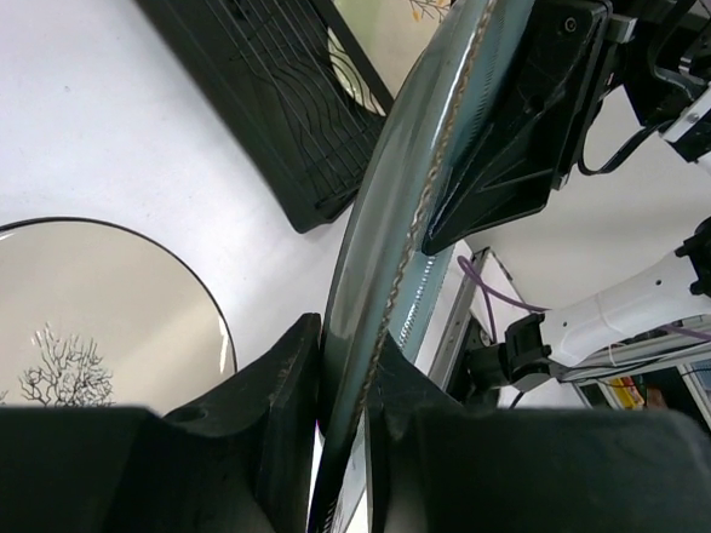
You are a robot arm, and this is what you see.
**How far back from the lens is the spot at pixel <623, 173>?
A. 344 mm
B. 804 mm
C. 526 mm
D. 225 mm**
B

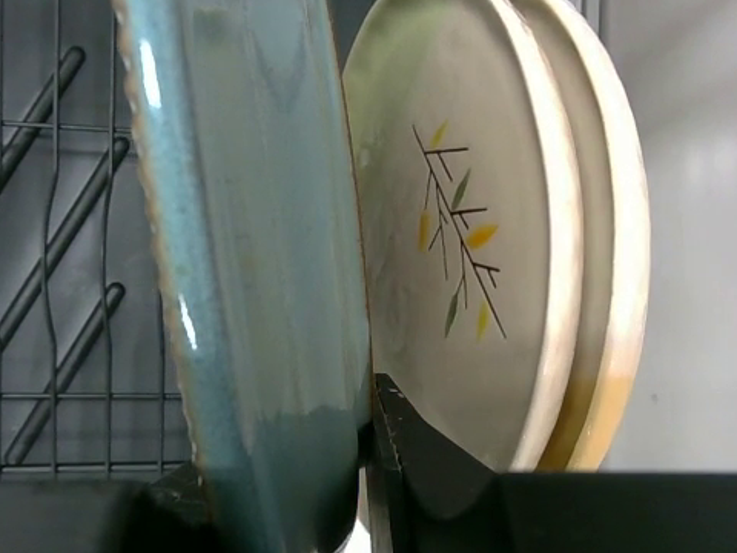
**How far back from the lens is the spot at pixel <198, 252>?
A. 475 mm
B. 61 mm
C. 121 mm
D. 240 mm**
B

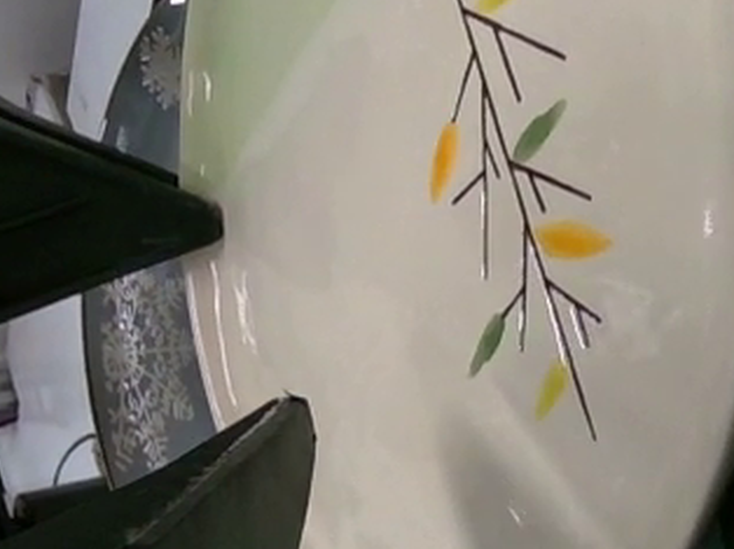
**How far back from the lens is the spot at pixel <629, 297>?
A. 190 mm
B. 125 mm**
B

